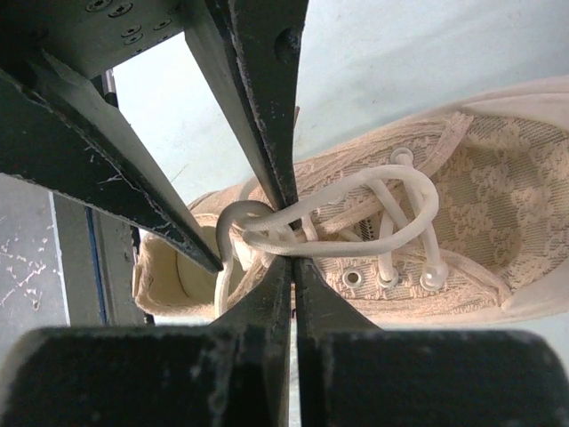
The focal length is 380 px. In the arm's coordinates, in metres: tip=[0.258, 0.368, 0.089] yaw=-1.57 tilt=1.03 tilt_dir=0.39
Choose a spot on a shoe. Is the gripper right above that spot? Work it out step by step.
Shoe: pixel (504, 240)
Going straight down, the gripper lands at: (371, 249)
Offset right in the image ≈ 0.070 m
Offset up in the image ≈ 0.007 m
Image right, in the arm's axes = (cos(yaw), sin(yaw)) = (cos(-1.57), sin(-1.57)) = (0.001, -1.000)
Image up, in the arm's axes = (-sin(yaw), cos(yaw)) = (1.000, 0.001)
Move = offset right · image right + offset up · image up = 0.070 · (0.001, -1.000) + 0.007 · (1.000, 0.001) = (0.007, -0.070) m
Target = tip + move = (0.258, 0.368) + (0.007, -0.070) = (0.265, 0.298) m
Distance to move = √(0.007² + (-0.070)²) = 0.070 m
Lined up (within 0.02 m)? 0.070 ≥ 0.02, so no
